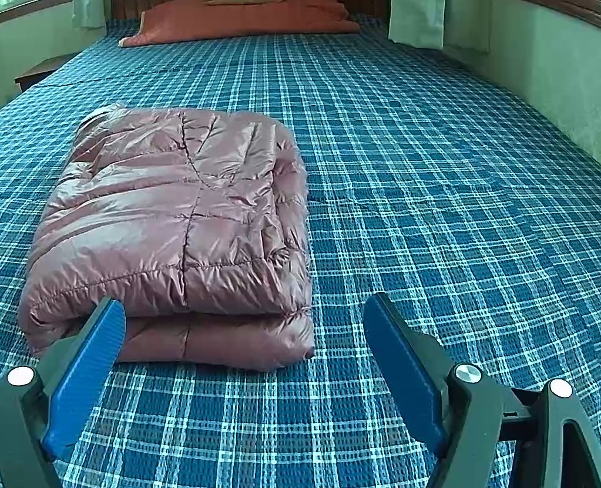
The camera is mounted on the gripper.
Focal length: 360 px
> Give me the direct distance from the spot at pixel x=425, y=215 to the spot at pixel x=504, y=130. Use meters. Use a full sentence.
The 3D distance between the spot at pixel x=425, y=215 and the spot at pixel x=504, y=130 comes to 0.393m.
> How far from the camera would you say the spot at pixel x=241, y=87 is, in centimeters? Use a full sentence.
Looking through the camera, the spot at pixel x=241, y=87 is about 72.4cm away.
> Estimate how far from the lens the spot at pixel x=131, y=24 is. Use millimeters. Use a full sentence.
The distance from the camera to the spot at pixel x=131, y=24 is 1433mm.
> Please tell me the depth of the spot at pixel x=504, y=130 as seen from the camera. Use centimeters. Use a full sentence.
Along the camera's viewing axis, the spot at pixel x=504, y=130 is 62.7cm out.
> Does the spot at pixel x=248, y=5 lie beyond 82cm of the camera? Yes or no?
yes
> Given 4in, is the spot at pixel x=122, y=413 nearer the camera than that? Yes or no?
no
